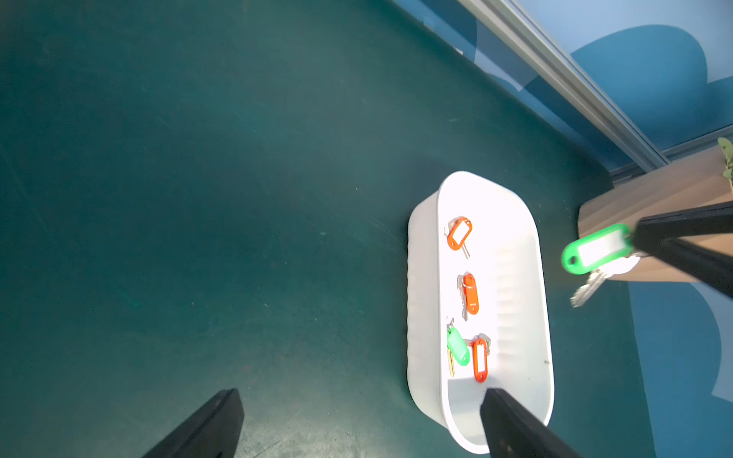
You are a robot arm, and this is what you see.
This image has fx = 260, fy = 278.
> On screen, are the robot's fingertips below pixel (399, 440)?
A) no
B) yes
A
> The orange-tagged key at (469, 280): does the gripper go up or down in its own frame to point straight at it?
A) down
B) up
A
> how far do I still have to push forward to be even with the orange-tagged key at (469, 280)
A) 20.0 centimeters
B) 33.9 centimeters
A
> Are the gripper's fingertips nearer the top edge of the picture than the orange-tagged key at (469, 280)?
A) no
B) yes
A
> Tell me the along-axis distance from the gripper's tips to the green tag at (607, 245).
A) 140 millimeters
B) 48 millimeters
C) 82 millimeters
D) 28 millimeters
C
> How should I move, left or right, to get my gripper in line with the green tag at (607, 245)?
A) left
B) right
B
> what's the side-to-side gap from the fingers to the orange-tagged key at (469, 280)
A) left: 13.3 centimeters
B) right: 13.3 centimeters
B
